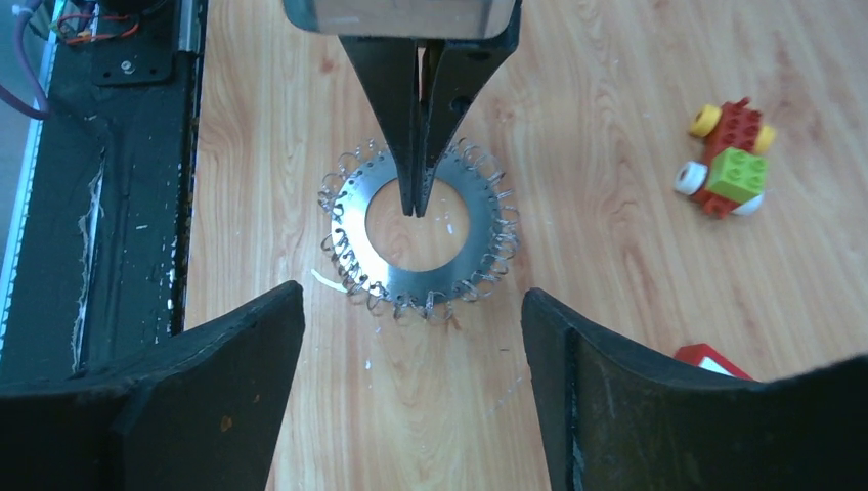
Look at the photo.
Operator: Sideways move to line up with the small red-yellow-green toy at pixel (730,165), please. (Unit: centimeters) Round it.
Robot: I need to move sideways to line up with the small red-yellow-green toy at pixel (730,165), and the move is 24 centimeters right.
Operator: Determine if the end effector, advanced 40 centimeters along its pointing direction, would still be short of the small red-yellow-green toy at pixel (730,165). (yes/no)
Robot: no
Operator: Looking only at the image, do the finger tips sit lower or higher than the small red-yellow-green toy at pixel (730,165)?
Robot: In the image, the finger tips appear lower than the small red-yellow-green toy at pixel (730,165).
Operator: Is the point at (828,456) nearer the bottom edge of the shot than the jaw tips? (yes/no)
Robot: Yes.
